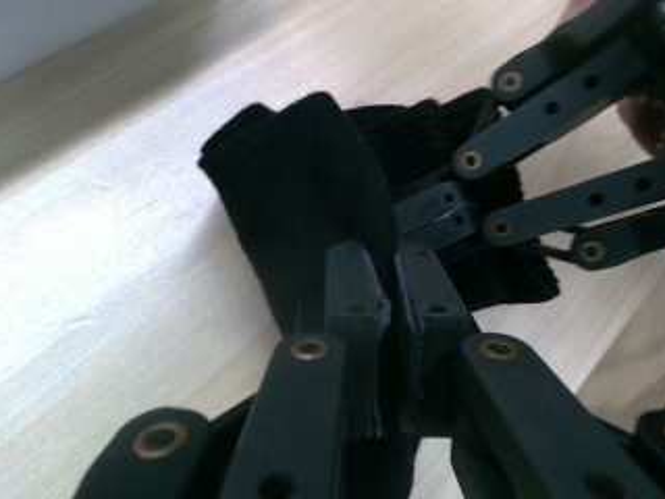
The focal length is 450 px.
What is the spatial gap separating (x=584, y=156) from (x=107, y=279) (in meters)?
0.213

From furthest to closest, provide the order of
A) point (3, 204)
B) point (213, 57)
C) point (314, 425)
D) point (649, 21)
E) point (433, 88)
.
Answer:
point (433, 88), point (213, 57), point (3, 204), point (649, 21), point (314, 425)

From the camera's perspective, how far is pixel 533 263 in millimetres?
134

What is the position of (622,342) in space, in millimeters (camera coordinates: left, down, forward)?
(-193, 61, 298)

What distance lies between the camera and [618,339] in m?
0.298

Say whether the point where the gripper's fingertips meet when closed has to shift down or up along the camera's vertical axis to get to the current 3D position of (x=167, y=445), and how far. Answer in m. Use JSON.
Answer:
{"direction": "down", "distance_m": 0.018}

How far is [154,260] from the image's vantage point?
0.146 meters

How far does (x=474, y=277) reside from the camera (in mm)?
135

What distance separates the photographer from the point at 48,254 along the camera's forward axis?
0.136 m

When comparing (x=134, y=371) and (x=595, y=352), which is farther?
(x=595, y=352)

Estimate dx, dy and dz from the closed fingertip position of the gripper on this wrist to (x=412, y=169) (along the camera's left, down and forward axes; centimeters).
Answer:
(-1.4, -3.1, 2.3)

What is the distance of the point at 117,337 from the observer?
13.8cm

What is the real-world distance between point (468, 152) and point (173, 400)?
0.115 m

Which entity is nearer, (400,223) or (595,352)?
(400,223)

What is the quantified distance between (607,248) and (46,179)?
16.2 cm

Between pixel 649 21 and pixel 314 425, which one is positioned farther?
pixel 649 21

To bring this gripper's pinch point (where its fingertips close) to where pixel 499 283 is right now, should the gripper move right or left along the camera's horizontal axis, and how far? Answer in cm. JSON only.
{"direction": "right", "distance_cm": 4.0}

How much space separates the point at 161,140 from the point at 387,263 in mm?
99

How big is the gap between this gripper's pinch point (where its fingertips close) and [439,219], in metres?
0.028

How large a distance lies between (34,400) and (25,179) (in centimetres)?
6.6

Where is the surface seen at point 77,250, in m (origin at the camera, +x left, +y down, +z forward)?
(0.079, 0.000, 0.139)

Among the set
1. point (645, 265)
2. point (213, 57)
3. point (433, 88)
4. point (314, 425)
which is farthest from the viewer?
point (645, 265)

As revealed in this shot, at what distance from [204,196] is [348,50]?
0.282ft

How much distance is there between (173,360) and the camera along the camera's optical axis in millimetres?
142

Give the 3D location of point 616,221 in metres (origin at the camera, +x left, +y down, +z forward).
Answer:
(-0.071, -0.007, 0.112)

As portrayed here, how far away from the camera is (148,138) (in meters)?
0.152

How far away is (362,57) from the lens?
186 mm
